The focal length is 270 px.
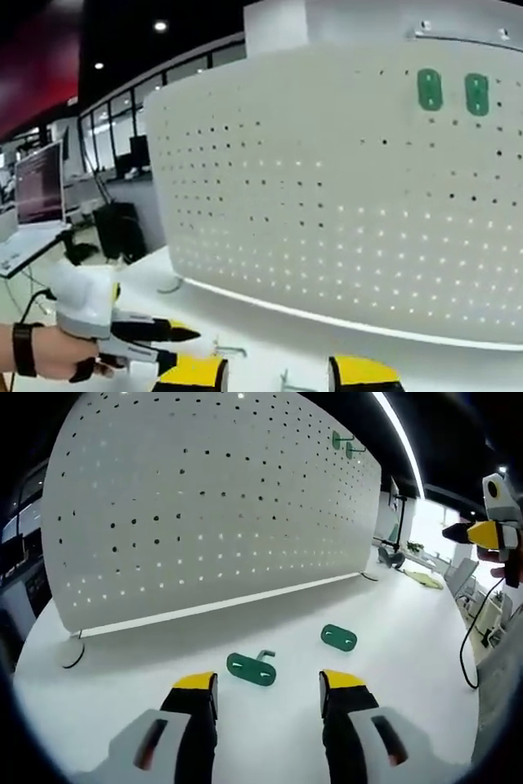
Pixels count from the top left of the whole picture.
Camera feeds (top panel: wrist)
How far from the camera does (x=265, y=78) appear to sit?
0.32 metres

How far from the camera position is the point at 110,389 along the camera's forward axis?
0.24 m

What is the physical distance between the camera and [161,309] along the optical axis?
1.389 ft

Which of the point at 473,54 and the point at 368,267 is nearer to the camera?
the point at 473,54

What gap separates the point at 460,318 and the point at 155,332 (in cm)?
39.1

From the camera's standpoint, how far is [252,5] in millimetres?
2450

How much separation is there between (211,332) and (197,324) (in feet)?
0.11

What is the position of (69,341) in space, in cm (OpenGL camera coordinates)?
(-20.9, -14.4, -20.2)

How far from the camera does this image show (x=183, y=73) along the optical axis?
4.03m

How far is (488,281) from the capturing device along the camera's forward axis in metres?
0.22

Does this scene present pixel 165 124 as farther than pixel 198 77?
Yes

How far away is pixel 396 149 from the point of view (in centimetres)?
25.6

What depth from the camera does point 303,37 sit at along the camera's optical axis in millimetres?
2288

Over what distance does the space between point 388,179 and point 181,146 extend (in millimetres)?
312

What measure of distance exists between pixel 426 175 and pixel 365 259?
0.418ft

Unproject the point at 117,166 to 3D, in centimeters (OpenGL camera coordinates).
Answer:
(-154.2, 35.6, -259.6)

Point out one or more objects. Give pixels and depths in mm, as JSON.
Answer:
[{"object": "metal hook", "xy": [296, 389], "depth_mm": 246}]

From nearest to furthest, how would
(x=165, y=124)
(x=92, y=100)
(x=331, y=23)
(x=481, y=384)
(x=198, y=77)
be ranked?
(x=481, y=384) < (x=198, y=77) < (x=165, y=124) < (x=331, y=23) < (x=92, y=100)
